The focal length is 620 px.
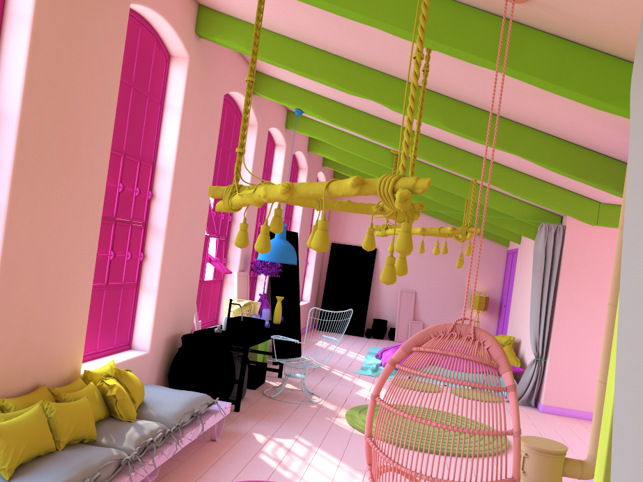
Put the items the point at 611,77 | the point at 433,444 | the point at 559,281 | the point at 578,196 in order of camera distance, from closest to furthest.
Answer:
the point at 611,77 → the point at 433,444 → the point at 578,196 → the point at 559,281

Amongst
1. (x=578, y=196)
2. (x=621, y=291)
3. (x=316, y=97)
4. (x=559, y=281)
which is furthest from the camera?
(x=559, y=281)

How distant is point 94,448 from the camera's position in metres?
3.88

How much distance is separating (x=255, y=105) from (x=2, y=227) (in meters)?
5.03

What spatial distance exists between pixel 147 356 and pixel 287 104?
3.75 meters

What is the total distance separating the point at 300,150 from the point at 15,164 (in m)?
7.95

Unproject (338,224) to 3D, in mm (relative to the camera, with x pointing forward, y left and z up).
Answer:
(15636, -443, 411)

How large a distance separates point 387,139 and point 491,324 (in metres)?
8.54

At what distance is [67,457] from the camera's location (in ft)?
11.8

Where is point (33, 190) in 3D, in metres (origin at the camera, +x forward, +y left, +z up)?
(3.94, 1.82, 0.32)

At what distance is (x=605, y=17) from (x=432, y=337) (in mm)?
1872

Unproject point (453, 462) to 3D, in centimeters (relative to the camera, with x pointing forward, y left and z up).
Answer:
(606, -131, -220)

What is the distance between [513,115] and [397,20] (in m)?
2.09

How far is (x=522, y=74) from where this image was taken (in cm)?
363

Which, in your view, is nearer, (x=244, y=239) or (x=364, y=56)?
(x=244, y=239)

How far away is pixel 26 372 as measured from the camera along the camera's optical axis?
4.10 m

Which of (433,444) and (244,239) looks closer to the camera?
(244,239)

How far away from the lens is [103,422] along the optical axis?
4366 mm

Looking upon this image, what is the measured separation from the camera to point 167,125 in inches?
239

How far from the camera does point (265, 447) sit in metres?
5.77

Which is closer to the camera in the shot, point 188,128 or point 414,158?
point 414,158

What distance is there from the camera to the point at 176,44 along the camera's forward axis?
591cm

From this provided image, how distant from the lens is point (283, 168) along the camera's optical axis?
34.0 feet
